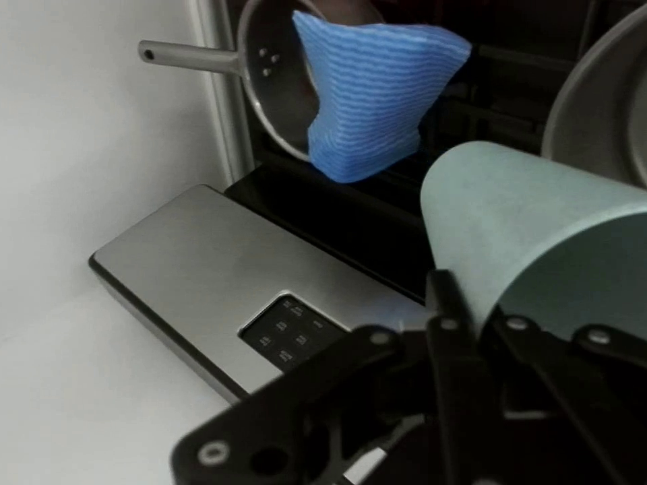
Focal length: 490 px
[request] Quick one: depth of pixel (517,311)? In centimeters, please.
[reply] About 21.6 centimeters.
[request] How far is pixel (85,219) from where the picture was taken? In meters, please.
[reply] 0.708 meters from the camera.
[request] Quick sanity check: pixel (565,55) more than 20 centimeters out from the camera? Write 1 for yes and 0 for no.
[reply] 1
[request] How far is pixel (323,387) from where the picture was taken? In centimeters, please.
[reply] I'd estimate 10.1 centimeters.
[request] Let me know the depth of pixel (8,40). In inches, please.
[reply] The depth is 22.3 inches.
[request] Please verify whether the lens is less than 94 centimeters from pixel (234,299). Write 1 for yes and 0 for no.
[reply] 1
